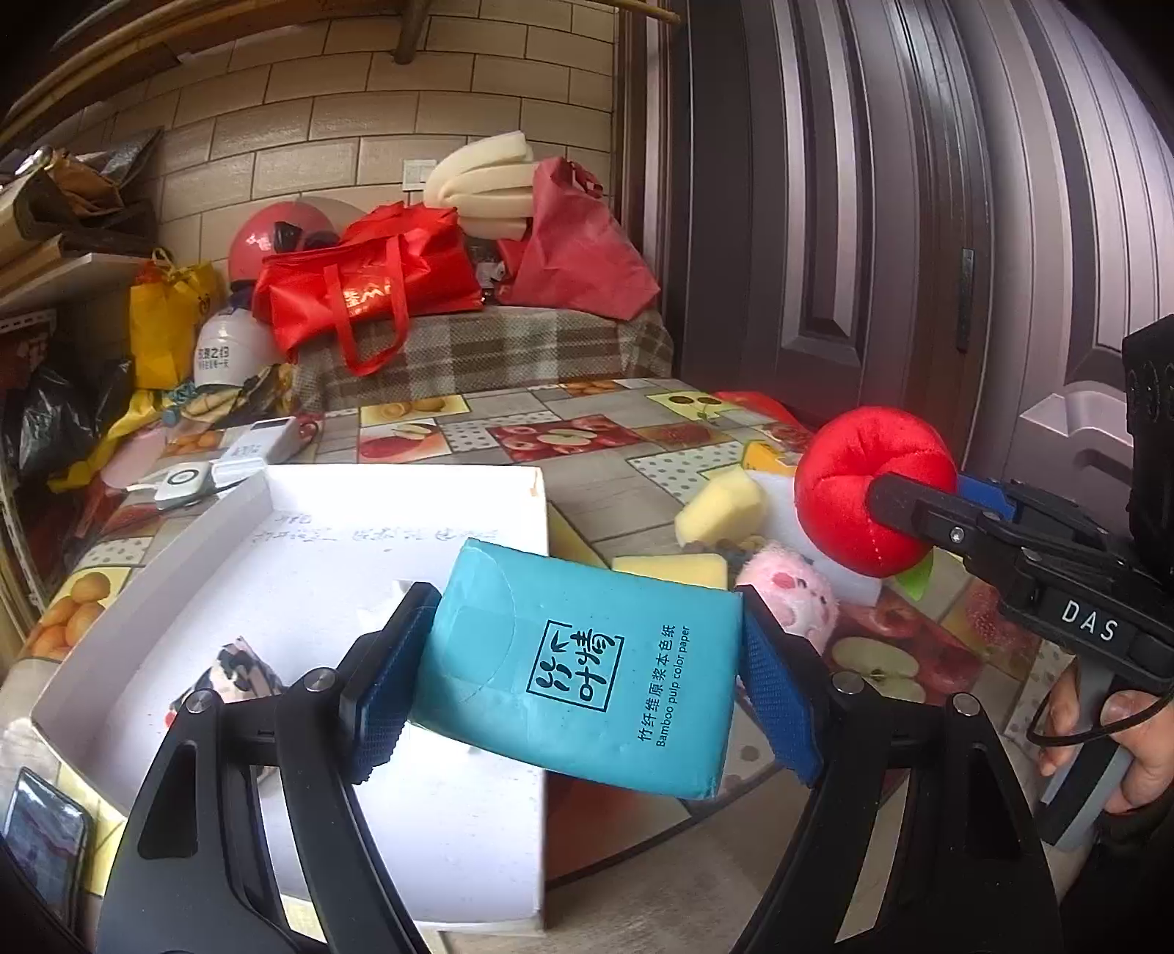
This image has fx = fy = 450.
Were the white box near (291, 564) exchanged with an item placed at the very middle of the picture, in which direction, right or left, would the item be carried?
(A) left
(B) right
A

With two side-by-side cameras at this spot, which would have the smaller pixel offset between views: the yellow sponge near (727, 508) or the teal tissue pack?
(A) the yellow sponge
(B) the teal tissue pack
A

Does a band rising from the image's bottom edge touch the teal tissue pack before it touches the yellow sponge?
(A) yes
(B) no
A

